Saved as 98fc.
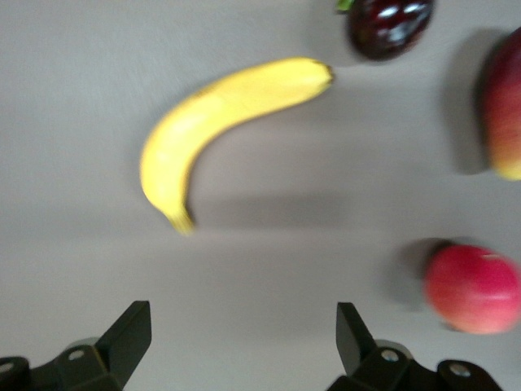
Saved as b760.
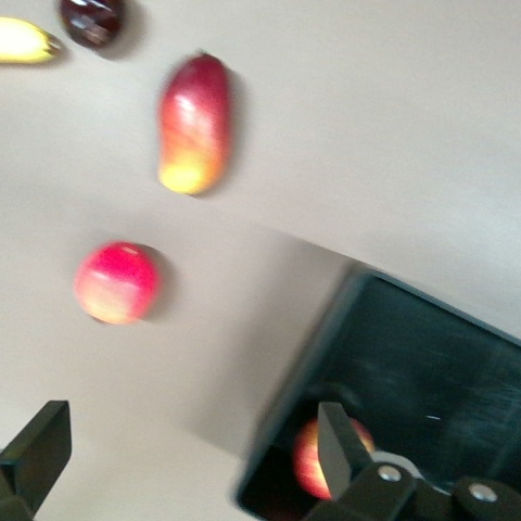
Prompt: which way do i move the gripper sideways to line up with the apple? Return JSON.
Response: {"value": "left"}

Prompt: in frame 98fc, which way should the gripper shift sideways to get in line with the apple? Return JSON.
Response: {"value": "right"}

